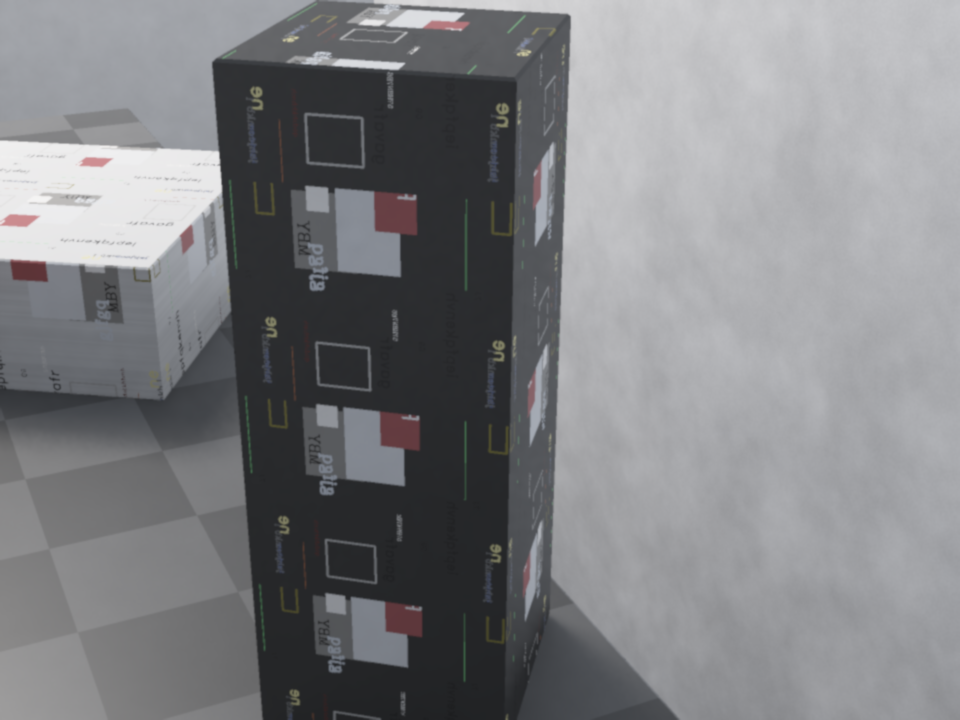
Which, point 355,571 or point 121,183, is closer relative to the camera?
point 355,571

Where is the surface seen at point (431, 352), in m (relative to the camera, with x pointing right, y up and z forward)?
(-0.012, 0.002, 0.339)

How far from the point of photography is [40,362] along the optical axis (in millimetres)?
591

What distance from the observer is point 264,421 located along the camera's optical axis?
35.9cm

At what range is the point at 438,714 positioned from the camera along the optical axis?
388mm

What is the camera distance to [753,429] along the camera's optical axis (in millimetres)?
704

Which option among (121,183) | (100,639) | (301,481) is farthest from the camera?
(121,183)

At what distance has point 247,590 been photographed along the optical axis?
1.528 feet

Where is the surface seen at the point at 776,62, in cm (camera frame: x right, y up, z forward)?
(13.7, 13.7, 63.3)

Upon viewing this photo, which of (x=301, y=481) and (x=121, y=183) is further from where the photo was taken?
(x=121, y=183)

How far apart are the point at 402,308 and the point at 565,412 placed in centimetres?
57.0

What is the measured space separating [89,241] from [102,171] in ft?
0.325

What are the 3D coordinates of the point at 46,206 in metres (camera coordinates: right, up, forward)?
(-0.200, 0.071, 0.632)

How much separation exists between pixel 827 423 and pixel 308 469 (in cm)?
35.3

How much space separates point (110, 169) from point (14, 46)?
2576 millimetres

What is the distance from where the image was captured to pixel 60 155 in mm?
702

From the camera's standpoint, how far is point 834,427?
2.109 feet

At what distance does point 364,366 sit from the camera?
1.132 feet

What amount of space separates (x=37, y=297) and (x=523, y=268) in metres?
0.310

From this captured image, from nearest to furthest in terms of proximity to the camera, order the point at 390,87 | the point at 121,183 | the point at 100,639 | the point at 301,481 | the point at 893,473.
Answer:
the point at 390,87 → the point at 301,481 → the point at 100,639 → the point at 893,473 → the point at 121,183

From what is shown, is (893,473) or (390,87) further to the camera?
(893,473)

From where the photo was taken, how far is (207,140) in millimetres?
3198

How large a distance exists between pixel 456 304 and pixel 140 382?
293mm
